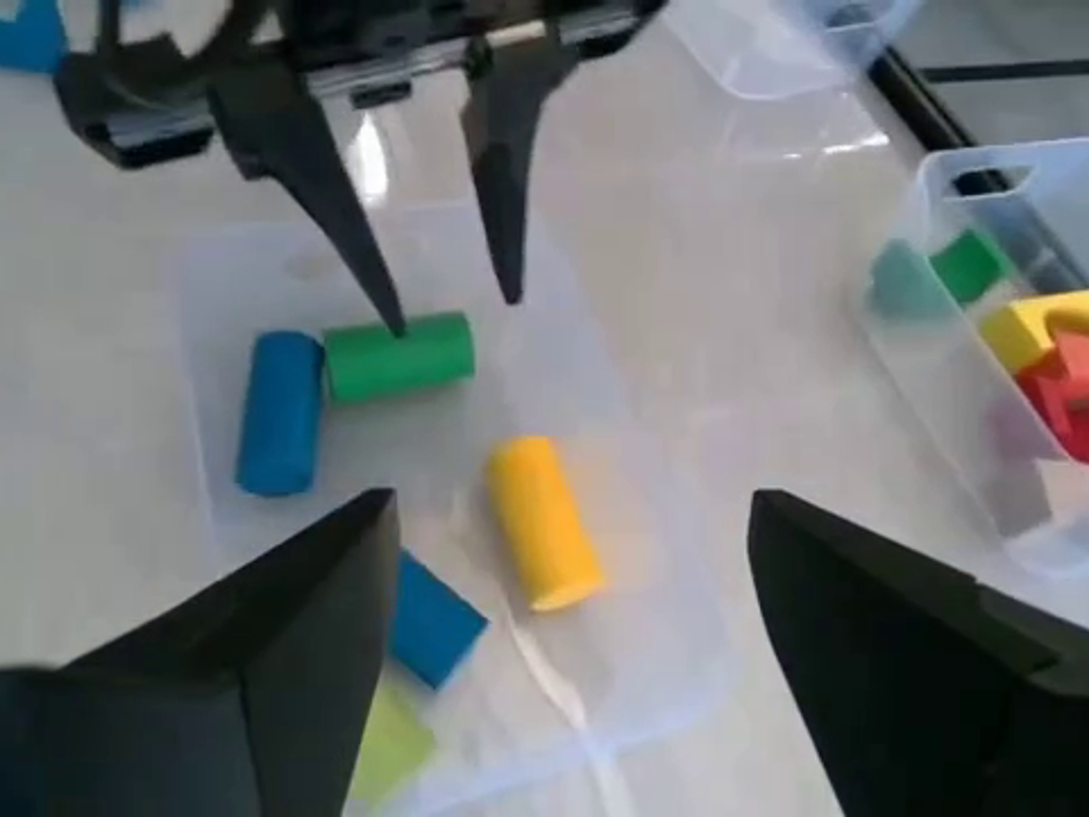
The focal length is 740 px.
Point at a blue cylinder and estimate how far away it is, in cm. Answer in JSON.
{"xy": [280, 409], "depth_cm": 27.9}
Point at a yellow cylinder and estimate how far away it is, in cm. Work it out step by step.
Location: (541, 518)
Endpoints: (509, 440), (573, 605)
Size in the image = √((573 − 509)² + (605 − 440)²) = 177 px
Actual size ≈ 6.6 cm
Distance = focal length × actual size ÷ size in the image = 740 × 6.6 ÷ 177 = 27.6 cm
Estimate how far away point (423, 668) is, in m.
0.244
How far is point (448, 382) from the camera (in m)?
0.334
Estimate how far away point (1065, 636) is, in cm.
6.4
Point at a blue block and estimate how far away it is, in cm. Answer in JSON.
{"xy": [434, 618], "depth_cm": 24.6}
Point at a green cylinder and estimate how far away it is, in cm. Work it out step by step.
Location: (398, 357)
Endpoints: (326, 369), (472, 347)
Size in the image = √((472 − 326)² + (369 − 347)²) = 148 px
Actual size ≈ 6.0 cm
Distance = focal length × actual size ÷ size in the image = 740 × 6.0 ÷ 148 = 30.0 cm
